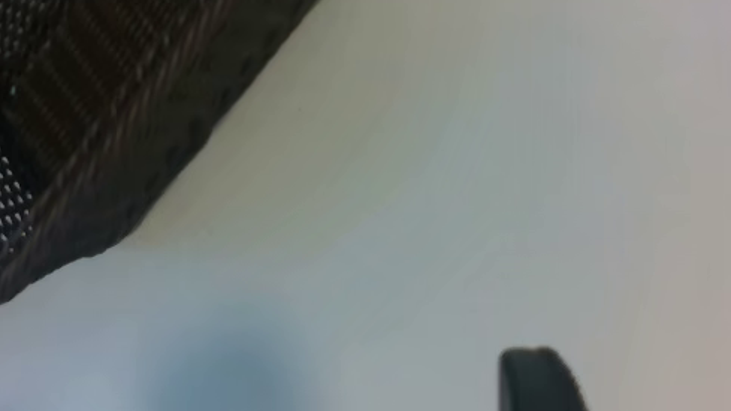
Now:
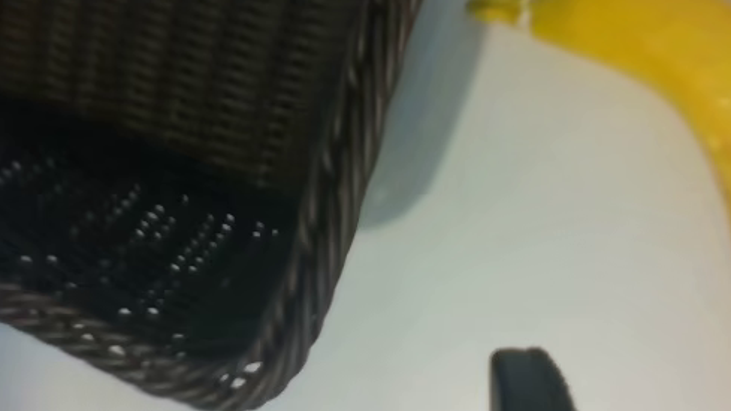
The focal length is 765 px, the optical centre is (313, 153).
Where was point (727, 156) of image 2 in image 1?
out of view
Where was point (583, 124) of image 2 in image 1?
out of view
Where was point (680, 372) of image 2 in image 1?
out of view
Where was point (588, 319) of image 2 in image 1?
out of view
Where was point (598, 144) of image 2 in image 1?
out of view
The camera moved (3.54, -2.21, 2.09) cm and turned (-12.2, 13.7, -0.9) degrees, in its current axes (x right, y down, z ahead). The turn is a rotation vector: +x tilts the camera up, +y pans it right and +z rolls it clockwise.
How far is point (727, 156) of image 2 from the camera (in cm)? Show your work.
Match in image 1: out of view, so can't triangulate
Estimated depth ≈ 24.6 cm
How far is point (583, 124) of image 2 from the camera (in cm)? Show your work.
Match in image 1: out of view, so can't triangulate
Estimated depth ≈ 28.2 cm
